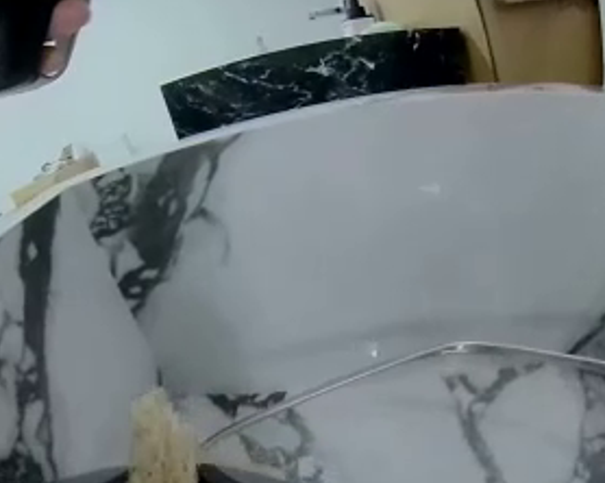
1. What depth does the camera see the marble sink located at [399, 249] at? Answer in inches. Digits only.
6.6
2. The point at [140, 249] or the point at [410, 440]: which one is nearer the camera?
point at [140, 249]
3. What's the depth to the point at [31, 349]? Answer in inches. Digits only.
3.3
4. So how far away from us is the point at [114, 283] in this picture? Answer in inches. Digits only.
6.1
5. Depth estimate for the point at [144, 168], please. Answer in inches. Digits only.
5.3
